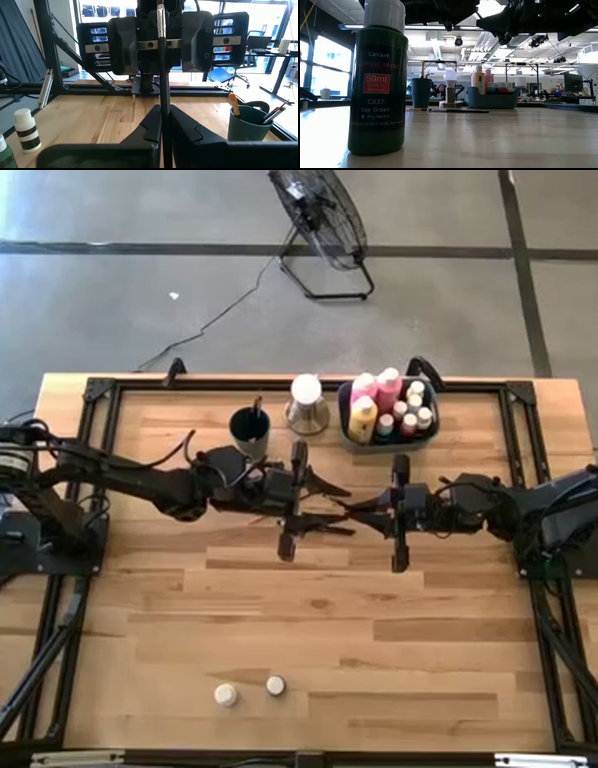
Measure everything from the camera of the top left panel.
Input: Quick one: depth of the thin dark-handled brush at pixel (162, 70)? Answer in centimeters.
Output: It's about 9.9 cm away.
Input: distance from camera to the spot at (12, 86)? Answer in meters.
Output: 0.621 m, roughly.
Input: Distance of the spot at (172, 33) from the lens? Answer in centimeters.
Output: Maybe 17.4 cm.
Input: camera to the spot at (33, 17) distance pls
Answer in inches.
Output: About 117.2 in.
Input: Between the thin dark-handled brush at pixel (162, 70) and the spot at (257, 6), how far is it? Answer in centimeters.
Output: approx 428.5 cm
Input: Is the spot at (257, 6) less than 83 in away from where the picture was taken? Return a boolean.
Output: False
